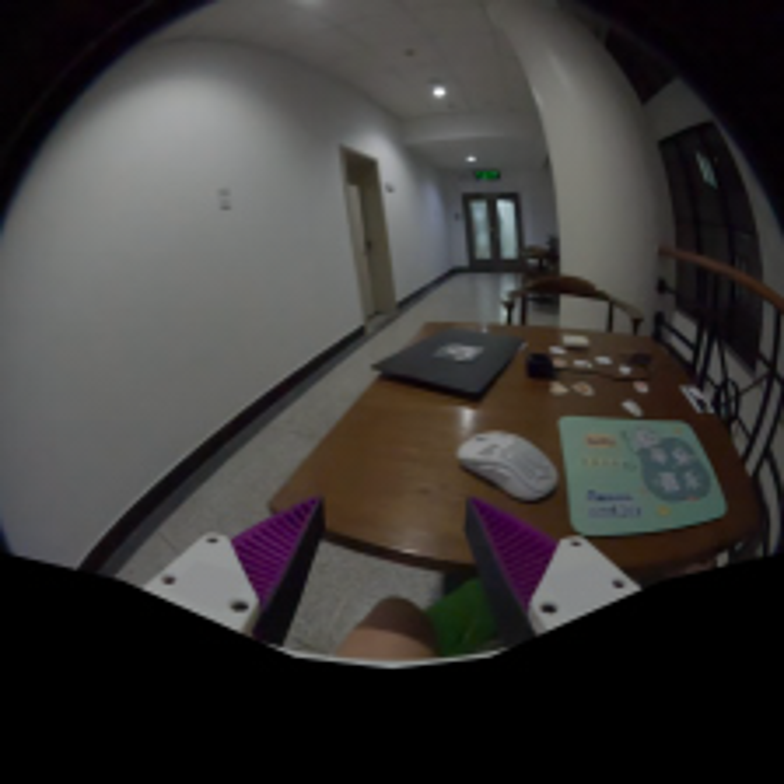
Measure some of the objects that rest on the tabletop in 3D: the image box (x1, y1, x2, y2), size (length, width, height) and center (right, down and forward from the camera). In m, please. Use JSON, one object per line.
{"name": "white computer mouse", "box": [458, 430, 560, 500], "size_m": [0.111, 0.056, 0.039], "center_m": [0.132, 0.084, 0.318]}

